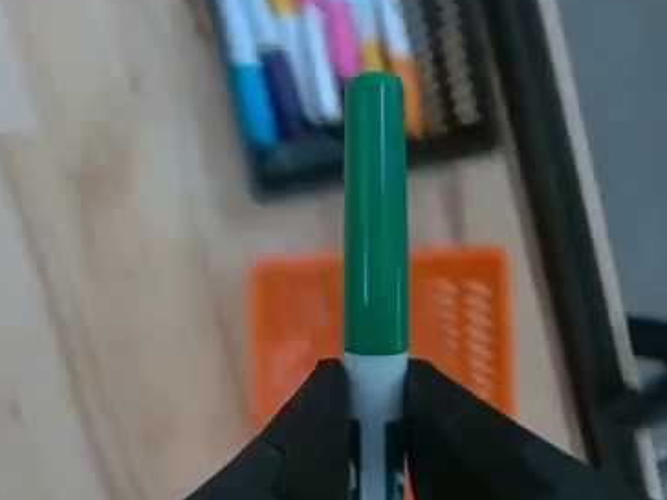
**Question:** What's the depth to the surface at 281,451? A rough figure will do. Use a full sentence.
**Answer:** Looking through the camera, the surface at 281,451 is about 0.07m away.

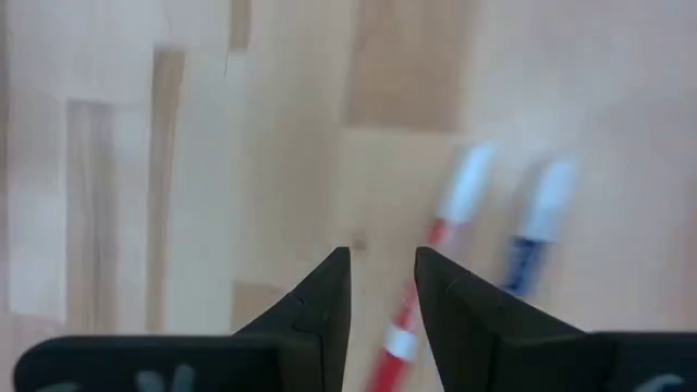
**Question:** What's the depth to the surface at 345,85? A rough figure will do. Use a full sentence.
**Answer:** Looking through the camera, the surface at 345,85 is about 0.14m away.

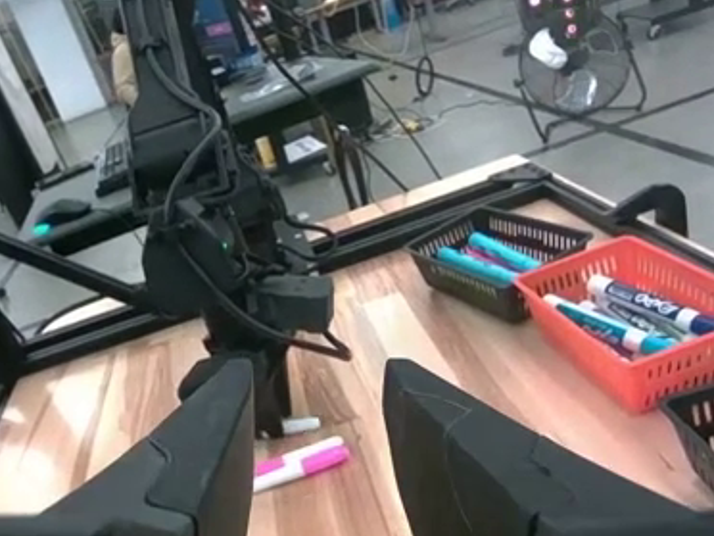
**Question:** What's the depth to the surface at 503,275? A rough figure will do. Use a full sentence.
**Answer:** Looking through the camera, the surface at 503,275 is about 0.63m away.

